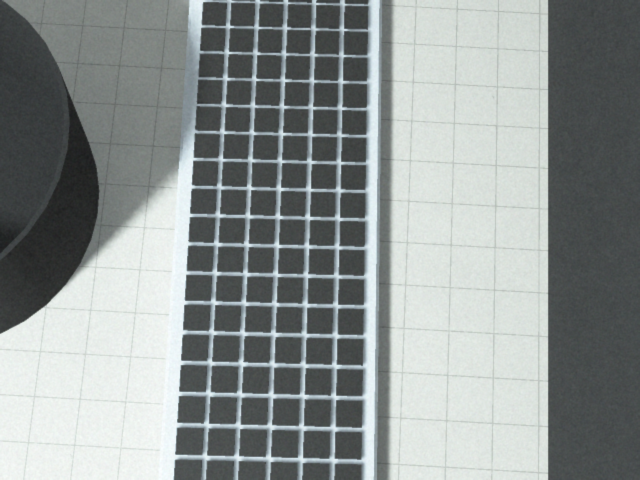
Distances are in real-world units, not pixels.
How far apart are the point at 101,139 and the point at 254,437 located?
225 mm

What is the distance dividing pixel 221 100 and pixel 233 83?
1.4cm

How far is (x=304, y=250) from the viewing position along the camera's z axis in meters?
0.747

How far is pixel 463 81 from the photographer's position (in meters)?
0.798

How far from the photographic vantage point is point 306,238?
0.749m

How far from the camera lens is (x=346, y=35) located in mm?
789

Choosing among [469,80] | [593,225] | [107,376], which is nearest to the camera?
[593,225]

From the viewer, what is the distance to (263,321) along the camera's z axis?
0.730 m

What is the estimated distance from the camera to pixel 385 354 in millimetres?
742

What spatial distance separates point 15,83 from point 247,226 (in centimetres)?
18.8

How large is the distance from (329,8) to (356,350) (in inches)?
9.20

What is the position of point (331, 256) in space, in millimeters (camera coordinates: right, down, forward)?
(7, 10, 743)

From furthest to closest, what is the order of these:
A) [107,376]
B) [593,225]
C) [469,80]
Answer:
[469,80] → [107,376] → [593,225]

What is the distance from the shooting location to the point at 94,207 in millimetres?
755

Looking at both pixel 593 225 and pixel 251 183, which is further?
pixel 251 183

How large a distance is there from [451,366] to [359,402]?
0.216 feet

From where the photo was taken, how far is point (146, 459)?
0.721 metres

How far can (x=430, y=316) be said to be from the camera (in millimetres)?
749

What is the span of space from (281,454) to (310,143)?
0.201 m

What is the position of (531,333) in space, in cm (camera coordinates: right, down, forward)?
(13.3, 5.9, 74.6)

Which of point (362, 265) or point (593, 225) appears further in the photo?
point (362, 265)

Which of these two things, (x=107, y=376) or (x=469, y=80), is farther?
(x=469, y=80)

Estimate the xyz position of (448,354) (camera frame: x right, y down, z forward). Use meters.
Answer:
(0.080, 0.072, 0.742)
